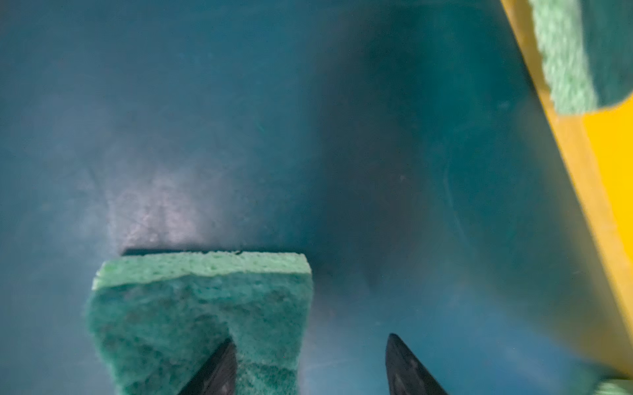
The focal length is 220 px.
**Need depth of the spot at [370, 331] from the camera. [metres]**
0.112 m

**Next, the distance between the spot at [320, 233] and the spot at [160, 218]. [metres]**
0.060 m

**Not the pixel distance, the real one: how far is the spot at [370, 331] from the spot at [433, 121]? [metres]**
0.097 m

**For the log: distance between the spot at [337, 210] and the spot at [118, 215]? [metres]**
0.079 m

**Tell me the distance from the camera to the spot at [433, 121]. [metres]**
0.096 m

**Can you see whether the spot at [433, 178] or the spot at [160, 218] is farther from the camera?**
the spot at [433, 178]

